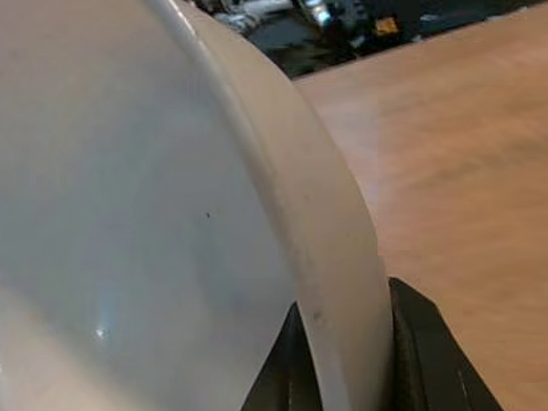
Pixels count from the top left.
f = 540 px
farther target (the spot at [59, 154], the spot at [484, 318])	the spot at [484, 318]
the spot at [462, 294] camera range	23.7 centimetres
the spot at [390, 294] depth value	8.9 centimetres
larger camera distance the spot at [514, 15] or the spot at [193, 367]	the spot at [514, 15]
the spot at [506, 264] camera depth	24.4 centimetres
